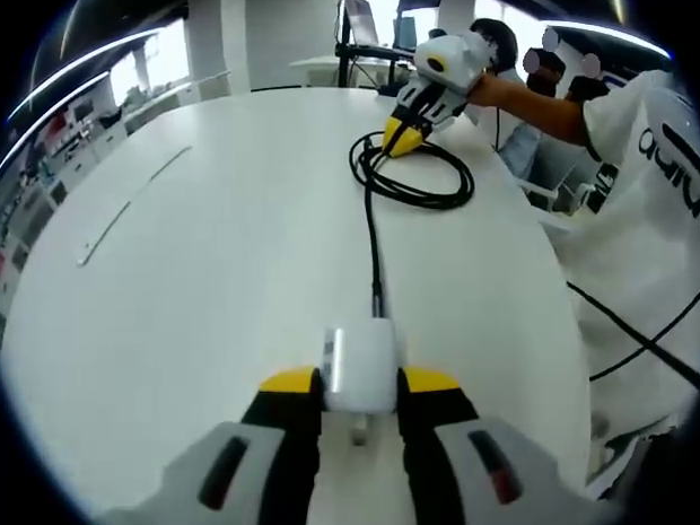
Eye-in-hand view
How far away does pixel column 292, row 199 sit from the point where this was shot, in centimetres? Format: JSON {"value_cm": 23.1}
Estimate the camera's range to pixel column 451, row 430. Use centimetres. Format: JSON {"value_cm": 5.6}
How far away does pixel column 300, row 264 sit from the point where this was shot, in centimetres? Format: JSON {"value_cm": 18.1}
